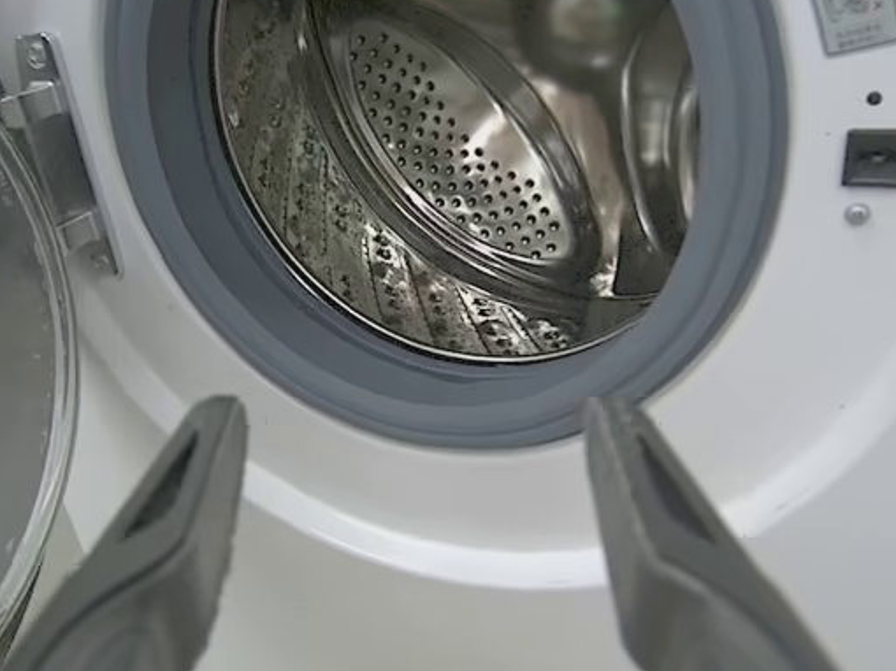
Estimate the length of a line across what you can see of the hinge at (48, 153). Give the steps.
Actual size ≈ 11.9 cm
Edge pixels: (16, 41), (76, 252)
Apparent size = √((76 - 16)² + (252 - 41)²) = 219 px
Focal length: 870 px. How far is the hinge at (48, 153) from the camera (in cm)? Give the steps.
Distance from the camera = focal length · actual size / apparent size = 870 · 11.9 / 219 = 47.3 cm
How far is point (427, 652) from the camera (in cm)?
55.9
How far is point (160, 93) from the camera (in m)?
0.471
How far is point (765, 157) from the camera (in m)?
0.339
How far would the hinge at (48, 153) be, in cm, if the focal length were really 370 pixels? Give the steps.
Distance from the camera = focal length · actual size / apparent size = 370 · 11.9 / 219 = 20.1 cm
